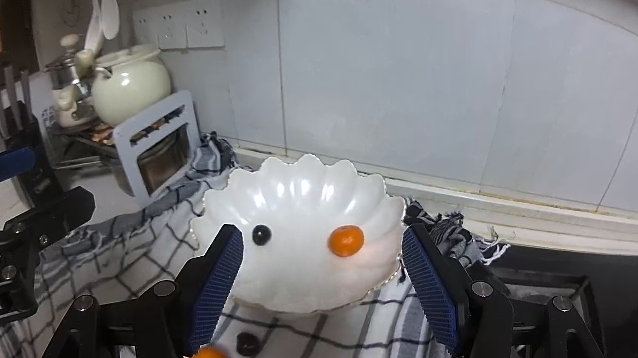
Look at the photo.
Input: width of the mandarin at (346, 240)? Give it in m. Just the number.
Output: 0.049
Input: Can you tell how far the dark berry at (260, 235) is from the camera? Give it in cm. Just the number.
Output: 39.8
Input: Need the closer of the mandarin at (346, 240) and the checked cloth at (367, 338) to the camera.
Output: checked cloth
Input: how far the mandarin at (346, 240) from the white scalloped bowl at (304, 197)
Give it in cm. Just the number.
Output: 12.9
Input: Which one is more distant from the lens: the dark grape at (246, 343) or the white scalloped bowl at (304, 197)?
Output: white scalloped bowl
